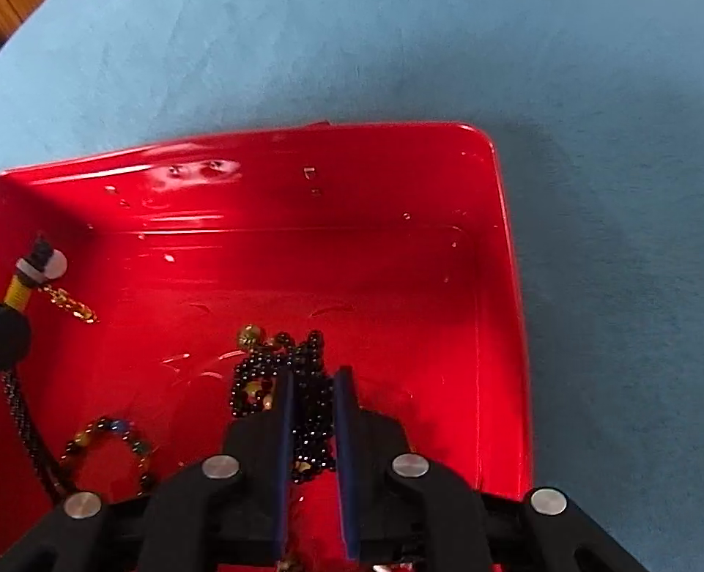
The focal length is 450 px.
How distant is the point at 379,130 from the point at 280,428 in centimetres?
10.8

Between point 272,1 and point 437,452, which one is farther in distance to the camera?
point 272,1

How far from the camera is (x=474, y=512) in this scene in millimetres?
68

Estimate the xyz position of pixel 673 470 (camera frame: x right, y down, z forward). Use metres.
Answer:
(0.139, 0.080, 0.145)

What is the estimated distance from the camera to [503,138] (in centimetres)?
23.2

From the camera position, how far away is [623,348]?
17.3 cm

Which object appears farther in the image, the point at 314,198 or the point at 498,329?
the point at 314,198

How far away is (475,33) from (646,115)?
135 mm

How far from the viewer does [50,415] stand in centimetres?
18.6

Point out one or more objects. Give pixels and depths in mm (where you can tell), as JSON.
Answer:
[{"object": "blue blanket", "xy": [642, 147], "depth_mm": 221}, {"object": "dark bracelet", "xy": [108, 444]}, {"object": "red tray", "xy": [503, 235], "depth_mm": 131}, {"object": "black bead strand", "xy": [305, 359]}]

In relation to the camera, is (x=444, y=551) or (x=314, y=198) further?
(x=314, y=198)

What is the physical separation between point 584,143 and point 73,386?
306 mm

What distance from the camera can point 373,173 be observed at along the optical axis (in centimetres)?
17.7

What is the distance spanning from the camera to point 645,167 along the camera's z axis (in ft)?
0.702

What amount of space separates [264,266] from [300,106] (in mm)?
113

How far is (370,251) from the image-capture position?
0.682 ft

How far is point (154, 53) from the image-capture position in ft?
1.052

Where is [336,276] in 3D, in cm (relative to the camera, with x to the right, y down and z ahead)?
(-0.7, -0.4, 20.4)
